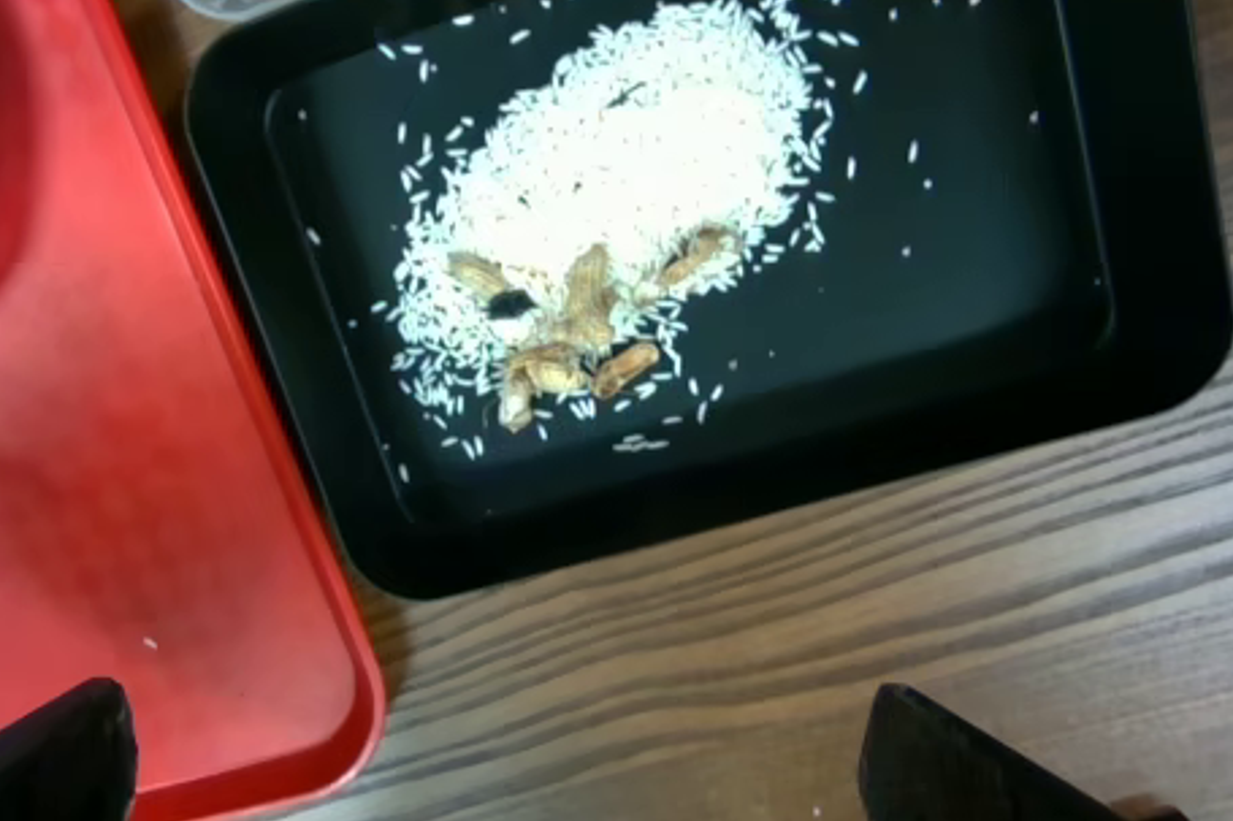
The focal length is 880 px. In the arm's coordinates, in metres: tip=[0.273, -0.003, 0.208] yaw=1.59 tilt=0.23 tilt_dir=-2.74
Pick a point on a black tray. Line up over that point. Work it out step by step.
Black tray: at (1001, 321)
Where the gripper would land: (552, 377)
Error right in the image ≈ 0.145 m
Error up in the image ≈ 0.020 m
Image right, in the arm's axes = (cos(yaw), sin(yaw)) = (cos(1.59), sin(1.59)) = (-0.019, 1.000)
Image up, in the arm's axes = (-sin(yaw), cos(yaw)) = (-1.000, -0.019)
Move = error right × image right + error up × image up = 0.145 × (-0.019, 1.000) + 0.020 × (-1.000, -0.019) = (-0.023, 0.145) m
New position = tip + move = (0.273, -0.003) + (-0.023, 0.145) = (0.250, 0.142) m
Length of the move = √((-0.023)² + 0.145²) = 0.147 m
Lined up to begin with (within 0.02 m)? 0.147 ≥ 0.02, so no
